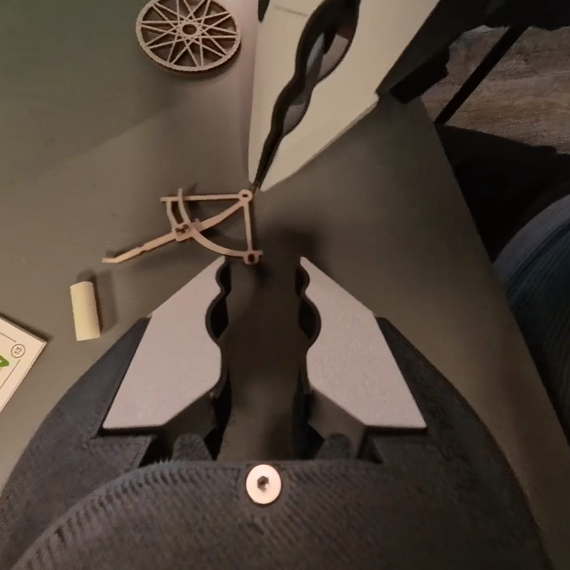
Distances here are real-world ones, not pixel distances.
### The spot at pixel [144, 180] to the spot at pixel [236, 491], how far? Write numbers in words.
one hundred sixty-two millimetres

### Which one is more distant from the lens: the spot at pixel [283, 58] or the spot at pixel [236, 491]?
the spot at pixel [283, 58]

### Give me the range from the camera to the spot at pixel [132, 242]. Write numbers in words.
one hundred forty-nine millimetres

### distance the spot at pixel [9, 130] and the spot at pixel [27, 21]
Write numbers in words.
eighty millimetres

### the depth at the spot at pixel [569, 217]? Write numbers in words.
two hundred thirty-five millimetres

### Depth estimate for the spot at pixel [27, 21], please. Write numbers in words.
one hundred seventy-two millimetres

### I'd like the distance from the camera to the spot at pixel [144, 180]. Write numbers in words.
one hundred fifty-eight millimetres

